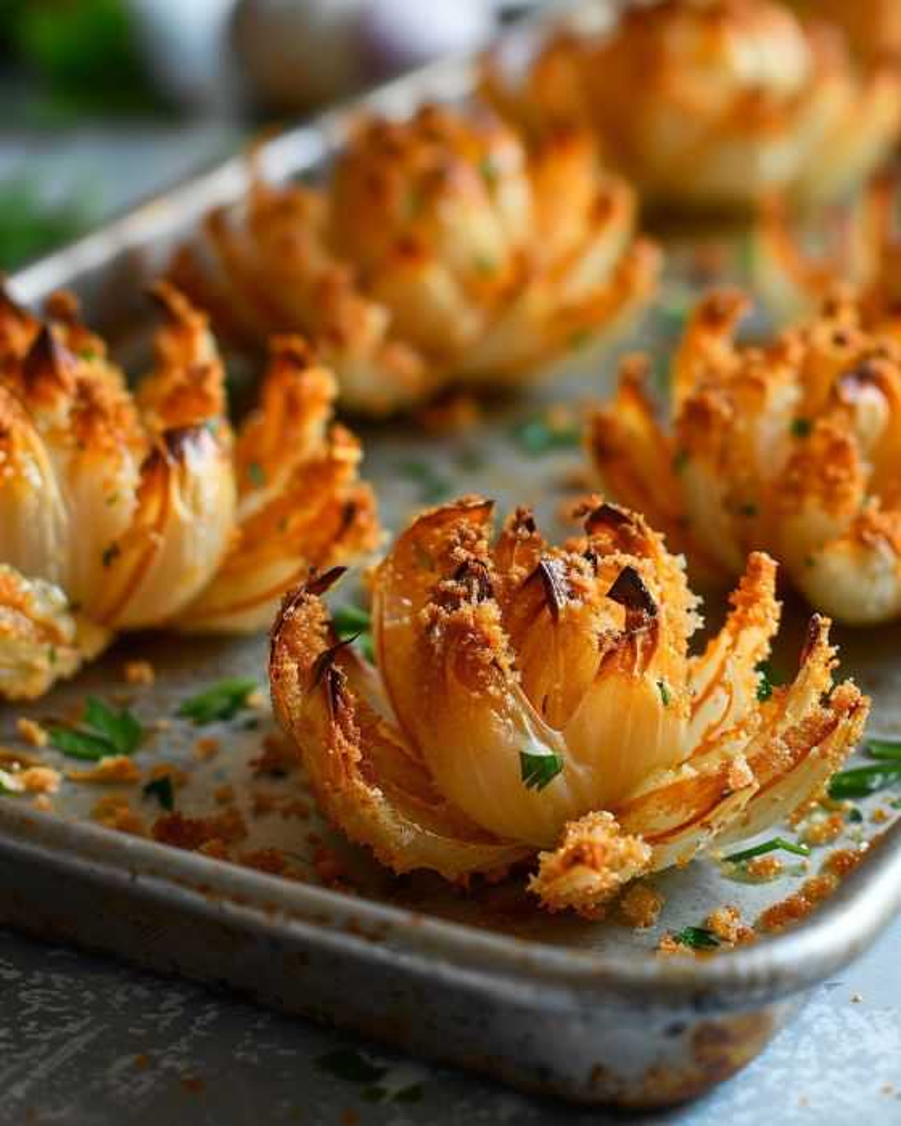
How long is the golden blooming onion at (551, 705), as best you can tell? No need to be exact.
10 centimeters

